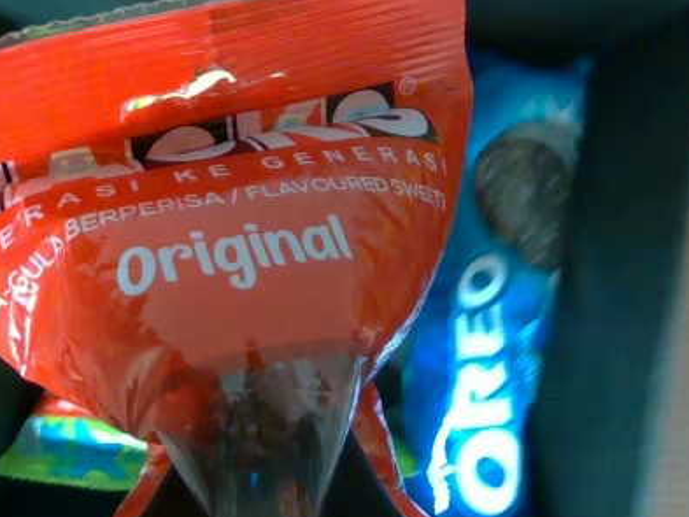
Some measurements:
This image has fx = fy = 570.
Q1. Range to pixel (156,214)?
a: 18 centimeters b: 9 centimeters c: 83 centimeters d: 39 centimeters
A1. b

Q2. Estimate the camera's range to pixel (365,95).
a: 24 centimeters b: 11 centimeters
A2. b

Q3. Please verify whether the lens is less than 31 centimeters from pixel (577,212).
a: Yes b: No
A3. a

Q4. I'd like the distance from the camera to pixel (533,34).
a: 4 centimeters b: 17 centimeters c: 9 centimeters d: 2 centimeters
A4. b

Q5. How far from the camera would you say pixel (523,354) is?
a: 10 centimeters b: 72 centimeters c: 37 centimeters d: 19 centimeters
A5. d

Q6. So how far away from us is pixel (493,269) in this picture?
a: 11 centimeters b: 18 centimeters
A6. b

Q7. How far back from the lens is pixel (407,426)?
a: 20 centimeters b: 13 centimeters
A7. a

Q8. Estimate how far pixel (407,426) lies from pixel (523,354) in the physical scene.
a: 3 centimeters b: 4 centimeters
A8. b

